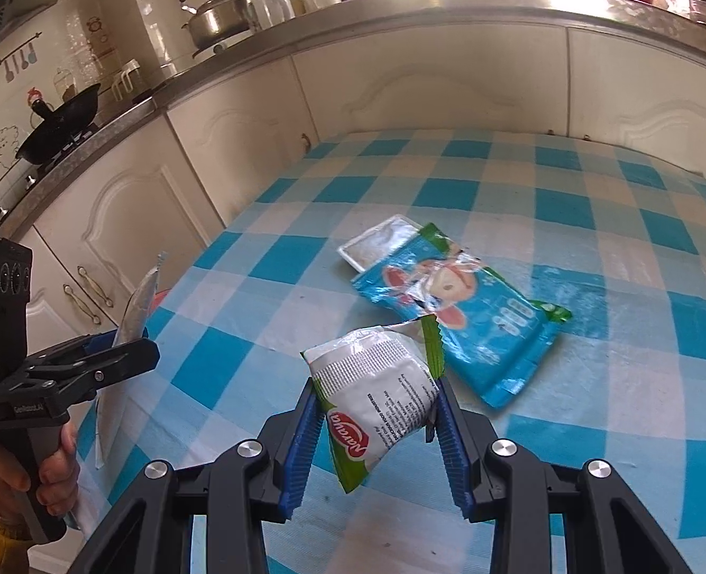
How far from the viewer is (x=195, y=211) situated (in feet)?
2.593

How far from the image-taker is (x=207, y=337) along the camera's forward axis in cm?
23.7

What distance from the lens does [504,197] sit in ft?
0.876

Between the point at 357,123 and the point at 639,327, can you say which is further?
the point at 357,123

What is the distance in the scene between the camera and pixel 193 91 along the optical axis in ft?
1.760

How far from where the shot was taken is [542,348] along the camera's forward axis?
0.491 ft

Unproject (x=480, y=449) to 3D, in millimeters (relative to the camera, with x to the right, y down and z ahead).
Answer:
(33, 43, 73)

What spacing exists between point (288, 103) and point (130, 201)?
43.8 cm

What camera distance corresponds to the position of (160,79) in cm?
79.2

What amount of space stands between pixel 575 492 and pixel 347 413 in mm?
73

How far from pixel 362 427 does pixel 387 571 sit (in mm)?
80

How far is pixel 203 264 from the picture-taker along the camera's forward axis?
0.315m

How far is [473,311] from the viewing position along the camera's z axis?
175 millimetres

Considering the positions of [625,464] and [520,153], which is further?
[520,153]

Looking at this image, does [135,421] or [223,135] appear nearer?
[135,421]

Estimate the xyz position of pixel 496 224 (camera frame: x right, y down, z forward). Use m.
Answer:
(0.115, -0.052, 0.243)

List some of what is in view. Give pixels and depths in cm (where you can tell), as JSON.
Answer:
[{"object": "green-and-white sachet", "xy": [374, 378], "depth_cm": 10.5}, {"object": "table", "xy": [618, 272], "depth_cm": 17.6}, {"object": "small clear packet", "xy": [380, 245]}, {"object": "blue wipes packet", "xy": [459, 313], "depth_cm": 17.6}]

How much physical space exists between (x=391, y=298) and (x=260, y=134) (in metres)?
0.533
